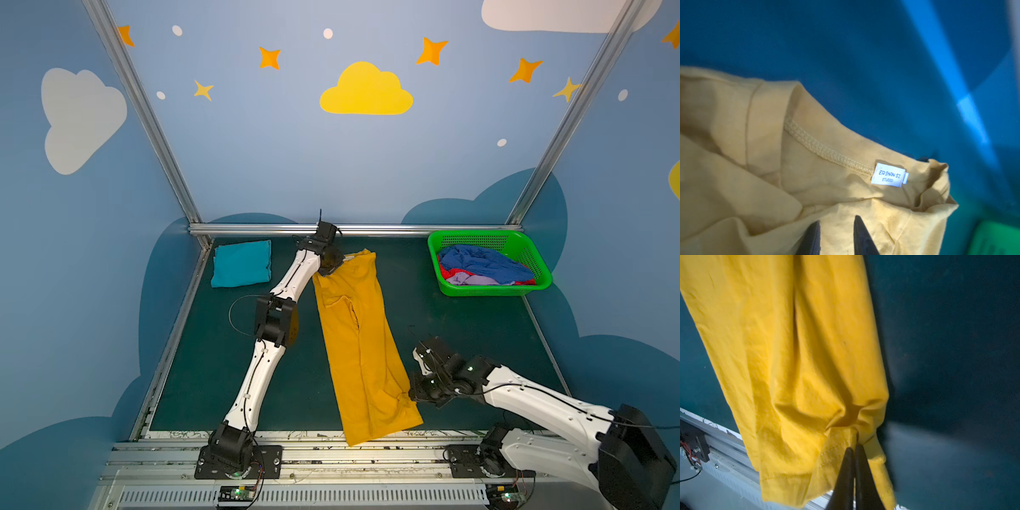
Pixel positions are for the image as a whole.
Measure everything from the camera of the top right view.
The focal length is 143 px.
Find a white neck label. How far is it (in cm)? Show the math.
Position in the image: (890, 175)
Edge pixels: (888, 185), (893, 165)
Size in pixels = √((893 − 888)² + (185 − 165)²) = 21 px
Actual size ≈ 1.9 cm
Depth = focal length × actual size / size in pixels = 143 × 1.9 / 21 = 12.9 cm
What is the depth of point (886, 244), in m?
0.143
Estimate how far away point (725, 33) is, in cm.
6.6
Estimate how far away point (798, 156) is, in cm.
9.2
